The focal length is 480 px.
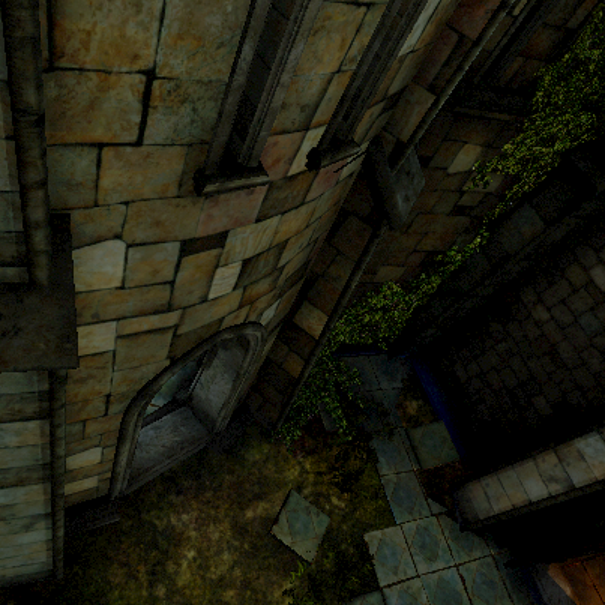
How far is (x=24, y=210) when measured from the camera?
7.26ft

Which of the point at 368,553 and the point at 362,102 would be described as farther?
the point at 368,553

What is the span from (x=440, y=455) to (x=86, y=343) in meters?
7.76

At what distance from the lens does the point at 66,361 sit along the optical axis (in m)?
2.87

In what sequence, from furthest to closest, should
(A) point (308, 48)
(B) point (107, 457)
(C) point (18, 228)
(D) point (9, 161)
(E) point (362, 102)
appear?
(B) point (107, 457), (E) point (362, 102), (A) point (308, 48), (C) point (18, 228), (D) point (9, 161)

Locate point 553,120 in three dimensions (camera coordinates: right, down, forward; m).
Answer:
(3.50, -2.61, 7.09)

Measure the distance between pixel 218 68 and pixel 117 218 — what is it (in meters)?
1.18

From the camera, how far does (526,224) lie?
8348mm

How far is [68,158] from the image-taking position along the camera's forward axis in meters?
2.43

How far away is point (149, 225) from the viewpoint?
3168 mm

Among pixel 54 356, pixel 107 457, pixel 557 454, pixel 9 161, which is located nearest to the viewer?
pixel 9 161

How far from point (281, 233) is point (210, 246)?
0.83 m

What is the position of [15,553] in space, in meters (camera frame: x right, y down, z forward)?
(-3.34, 2.89, 5.44)

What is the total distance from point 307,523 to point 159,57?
25.4 feet

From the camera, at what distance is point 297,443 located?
906cm

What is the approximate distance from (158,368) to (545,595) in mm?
8142

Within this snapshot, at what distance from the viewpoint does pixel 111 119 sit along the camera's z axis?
92.7 inches

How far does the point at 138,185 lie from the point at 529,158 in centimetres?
675

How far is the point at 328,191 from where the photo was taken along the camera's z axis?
452 cm

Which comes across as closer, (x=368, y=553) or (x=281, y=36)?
(x=281, y=36)

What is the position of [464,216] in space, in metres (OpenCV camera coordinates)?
(2.74, -1.51, 8.57)

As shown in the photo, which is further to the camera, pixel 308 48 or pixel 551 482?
pixel 551 482

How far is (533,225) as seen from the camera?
8241 millimetres
